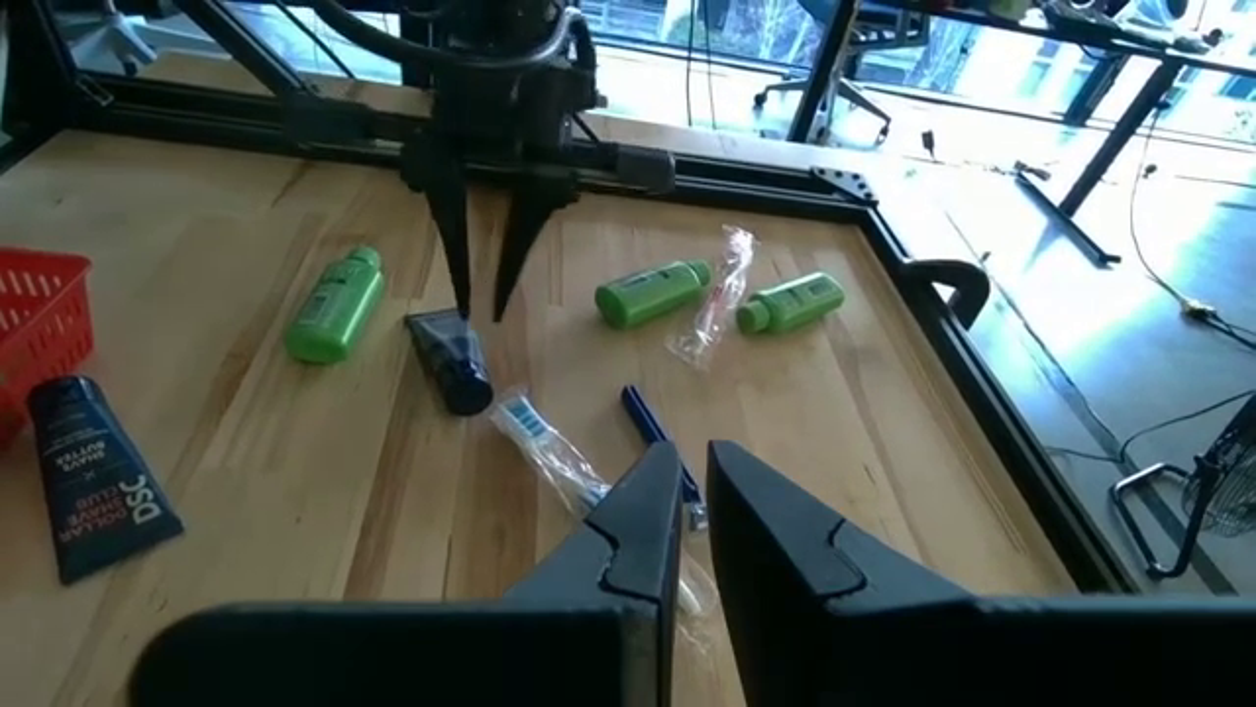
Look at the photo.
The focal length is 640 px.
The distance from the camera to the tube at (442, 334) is 40.3 centimeters.
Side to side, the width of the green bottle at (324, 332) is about 3.9 centimeters.
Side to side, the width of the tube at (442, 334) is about 3.4 centimeters.
